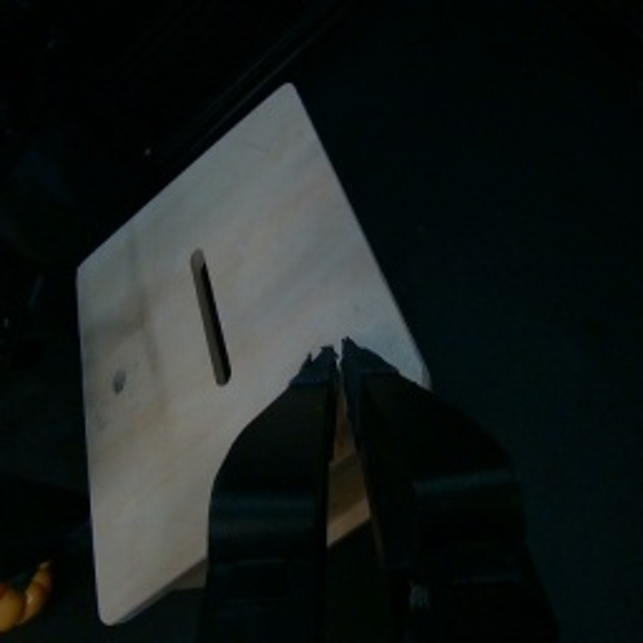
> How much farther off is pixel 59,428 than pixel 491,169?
approx. 85mm
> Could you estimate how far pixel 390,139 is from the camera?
approx. 318mm
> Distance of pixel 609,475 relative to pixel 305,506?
approx. 189mm
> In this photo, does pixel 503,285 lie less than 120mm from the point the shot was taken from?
no
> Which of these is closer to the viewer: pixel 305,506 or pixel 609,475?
pixel 305,506
